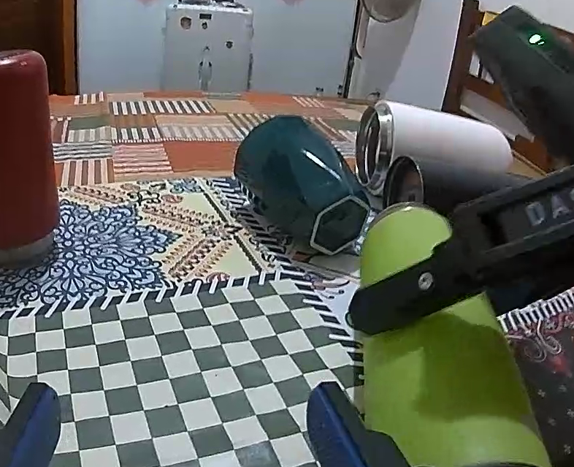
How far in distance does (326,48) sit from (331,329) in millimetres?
2339

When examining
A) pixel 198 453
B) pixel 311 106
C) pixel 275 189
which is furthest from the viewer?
pixel 311 106

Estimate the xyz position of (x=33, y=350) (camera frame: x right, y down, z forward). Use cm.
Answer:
(-11.8, 5.5, 18.2)

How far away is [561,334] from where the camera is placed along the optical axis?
265 millimetres

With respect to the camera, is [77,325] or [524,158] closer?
[77,325]

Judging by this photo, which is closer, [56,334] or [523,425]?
[523,425]

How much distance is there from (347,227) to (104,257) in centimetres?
15.3

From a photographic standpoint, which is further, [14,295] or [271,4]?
[271,4]

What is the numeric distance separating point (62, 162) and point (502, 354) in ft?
2.773

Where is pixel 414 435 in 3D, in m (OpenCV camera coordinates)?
(0.040, 0.058, 0.120)

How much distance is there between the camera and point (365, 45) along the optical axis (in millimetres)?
2309

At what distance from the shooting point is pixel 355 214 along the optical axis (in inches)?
11.02

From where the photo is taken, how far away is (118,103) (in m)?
1.169

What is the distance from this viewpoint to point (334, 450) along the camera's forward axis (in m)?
0.089

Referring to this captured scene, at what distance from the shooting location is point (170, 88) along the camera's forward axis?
5.844 ft

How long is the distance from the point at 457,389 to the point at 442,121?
291 millimetres

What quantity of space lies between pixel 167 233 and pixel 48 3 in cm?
255.9

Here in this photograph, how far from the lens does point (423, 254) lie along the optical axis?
19.2 cm

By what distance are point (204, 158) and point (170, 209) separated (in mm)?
587

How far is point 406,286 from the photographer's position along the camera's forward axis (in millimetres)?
151

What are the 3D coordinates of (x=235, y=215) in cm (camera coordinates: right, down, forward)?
(-3.8, -1.3, 32.9)

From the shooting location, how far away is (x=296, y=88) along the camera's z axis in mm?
2372

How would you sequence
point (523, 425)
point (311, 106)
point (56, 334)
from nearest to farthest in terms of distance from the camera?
point (523, 425)
point (56, 334)
point (311, 106)
